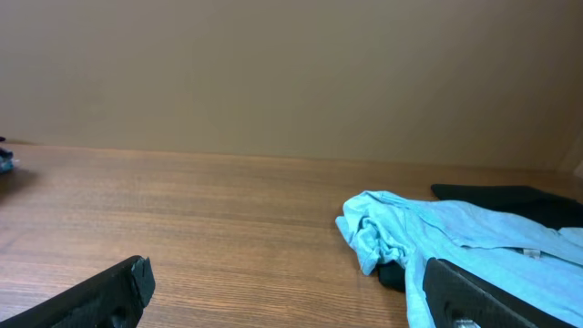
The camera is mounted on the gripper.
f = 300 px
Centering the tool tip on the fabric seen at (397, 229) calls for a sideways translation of 137 mm to the right.
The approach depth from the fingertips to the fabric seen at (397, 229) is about 236 mm.
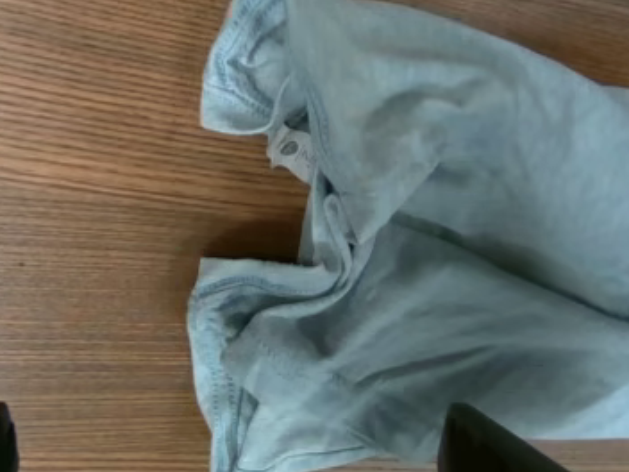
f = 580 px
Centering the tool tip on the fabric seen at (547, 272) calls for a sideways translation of 144 mm to the right.
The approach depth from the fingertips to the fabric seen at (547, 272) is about 157 mm.
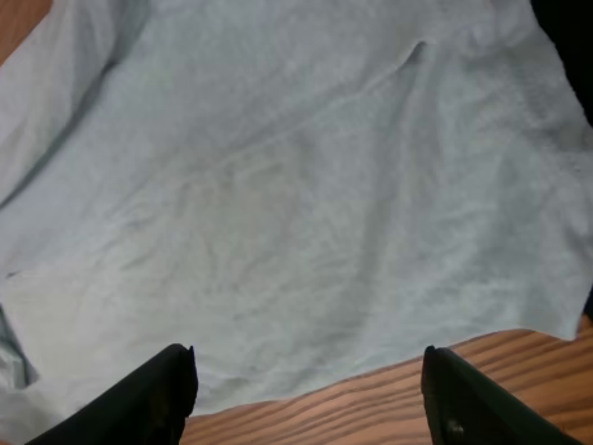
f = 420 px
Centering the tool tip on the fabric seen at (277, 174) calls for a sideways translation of 18 mm to the left.
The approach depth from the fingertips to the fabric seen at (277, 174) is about 144 mm.
